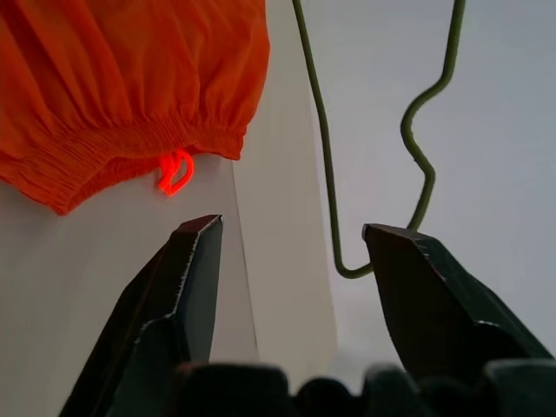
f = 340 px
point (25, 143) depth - 0.160m
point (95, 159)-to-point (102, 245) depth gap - 0.034m
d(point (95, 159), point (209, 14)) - 0.137m
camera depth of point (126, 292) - 0.066m
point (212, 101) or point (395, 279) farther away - point (212, 101)
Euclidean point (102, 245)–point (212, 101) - 0.125m
